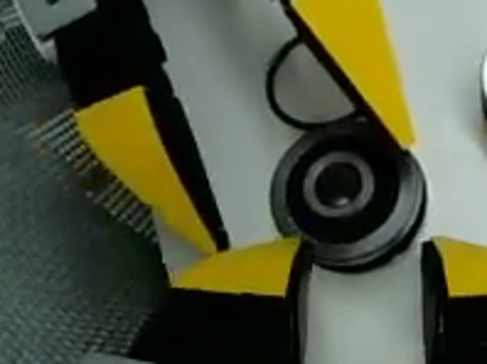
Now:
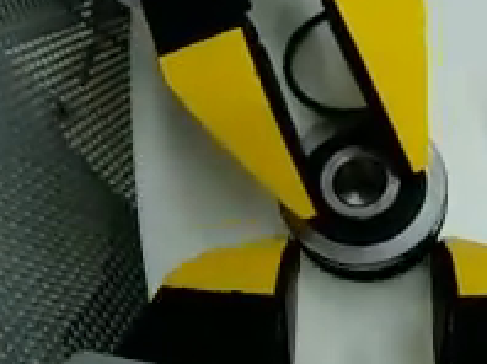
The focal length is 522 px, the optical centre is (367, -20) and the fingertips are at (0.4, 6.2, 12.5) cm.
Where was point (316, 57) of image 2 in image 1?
[292, 74]
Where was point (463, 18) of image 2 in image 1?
[420, 11]
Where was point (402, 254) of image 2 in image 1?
[387, 244]
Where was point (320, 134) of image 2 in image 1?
[303, 146]
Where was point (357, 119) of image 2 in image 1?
[334, 127]
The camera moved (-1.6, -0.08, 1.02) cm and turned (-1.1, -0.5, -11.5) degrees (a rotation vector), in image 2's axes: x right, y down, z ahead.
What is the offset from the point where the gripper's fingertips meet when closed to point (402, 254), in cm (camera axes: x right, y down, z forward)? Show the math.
Same point in image 1: (387, 244)
Lens distortion: too large to triangulate
Depth by eye ≈ 11.0 cm
Right of the camera ≈ 0.8 cm
Down from the camera ≈ 6.4 cm
From the fingertips = (right, down, depth) - fingertips = (0.8, 6.4, 11.0) - (0.4, 6.2, 12.5) = (0.4, 0.2, -1.5) cm
Between the fingers? yes
